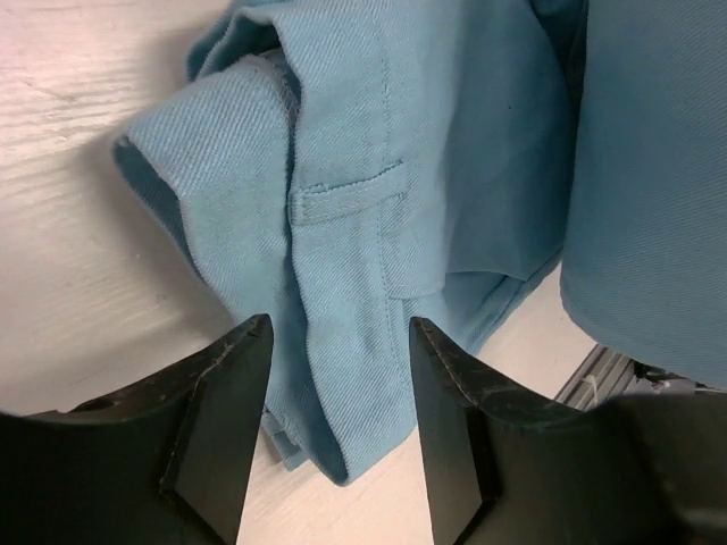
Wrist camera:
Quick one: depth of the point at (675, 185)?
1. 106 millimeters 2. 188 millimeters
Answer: 2. 188 millimeters
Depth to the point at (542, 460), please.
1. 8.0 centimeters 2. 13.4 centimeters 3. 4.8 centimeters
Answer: 3. 4.8 centimeters
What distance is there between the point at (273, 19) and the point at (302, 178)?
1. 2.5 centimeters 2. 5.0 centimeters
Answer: 2. 5.0 centimeters
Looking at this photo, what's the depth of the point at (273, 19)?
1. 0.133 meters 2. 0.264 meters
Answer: 1. 0.133 meters
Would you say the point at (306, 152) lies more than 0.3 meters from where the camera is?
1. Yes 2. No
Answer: 2. No
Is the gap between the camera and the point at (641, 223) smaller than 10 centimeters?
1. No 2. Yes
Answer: 1. No
